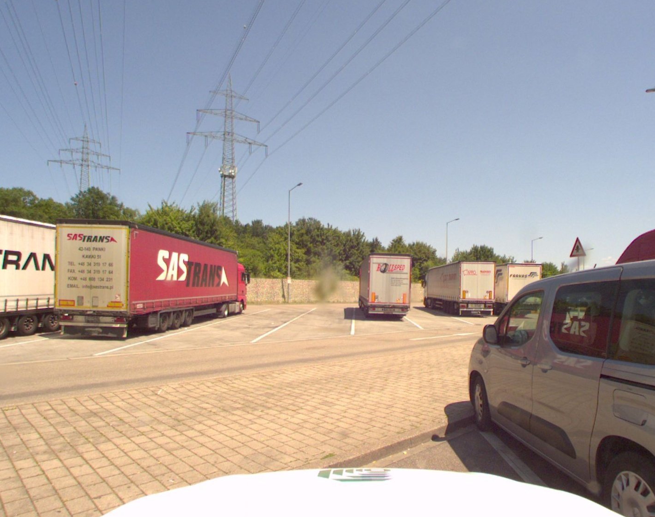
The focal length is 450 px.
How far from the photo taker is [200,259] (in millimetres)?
22131

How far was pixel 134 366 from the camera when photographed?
10.1 meters

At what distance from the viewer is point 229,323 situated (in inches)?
901

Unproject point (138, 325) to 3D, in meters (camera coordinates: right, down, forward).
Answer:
(-7.07, 2.52, 17.00)

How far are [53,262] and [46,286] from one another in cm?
269

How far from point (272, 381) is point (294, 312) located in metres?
26.2

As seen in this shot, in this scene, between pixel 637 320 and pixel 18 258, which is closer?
pixel 637 320

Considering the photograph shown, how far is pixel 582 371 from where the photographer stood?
287 cm

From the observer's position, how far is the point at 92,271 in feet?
50.8

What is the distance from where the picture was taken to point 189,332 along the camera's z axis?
736 inches

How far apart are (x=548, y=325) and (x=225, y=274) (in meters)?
23.9

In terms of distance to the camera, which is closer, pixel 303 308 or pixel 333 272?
pixel 303 308

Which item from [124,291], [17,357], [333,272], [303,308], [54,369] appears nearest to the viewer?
[54,369]

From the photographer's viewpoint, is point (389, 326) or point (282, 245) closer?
point (389, 326)

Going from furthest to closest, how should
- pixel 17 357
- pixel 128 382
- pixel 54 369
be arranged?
pixel 17 357, pixel 54 369, pixel 128 382

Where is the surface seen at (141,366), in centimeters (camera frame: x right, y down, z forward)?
(-415, 240, 1006)

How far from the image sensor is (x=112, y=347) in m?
13.9

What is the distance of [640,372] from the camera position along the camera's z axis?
7.72 feet

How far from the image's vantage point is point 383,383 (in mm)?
7163

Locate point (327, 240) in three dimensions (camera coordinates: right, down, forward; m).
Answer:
(0.09, -2.18, 58.19)

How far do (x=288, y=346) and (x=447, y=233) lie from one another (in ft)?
192

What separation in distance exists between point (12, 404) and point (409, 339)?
482 inches

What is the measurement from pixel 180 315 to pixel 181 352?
288 inches
